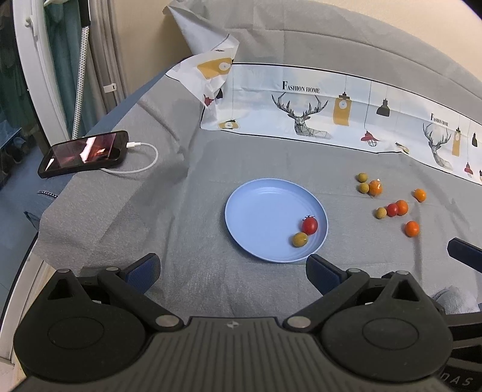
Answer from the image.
Suppose both were swapped for identical balls at the same spots. Which ball would appear tinier, the loose fruits or the phone? Answer: The loose fruits.
Would a student be correct in claiming the camera is closer to the phone than to the loose fruits? Answer: Yes.
To line the phone up vertically with the green fruit at pixel (300,240) in the picture, must the phone slide to the left? Answer: No.
Which half of the photo would a careless crop have to discard to lose the loose fruits, left or right? Answer: Right.
After rotating the photo 90 degrees counterclockwise, is the phone higher or lower than the tomato at pixel (309,225)? Answer: Lower.
To stack the loose fruits on top of the green fruit at pixel (300,240), which way across the picture must the loose fruits be moved, left or right? Answer: Left.
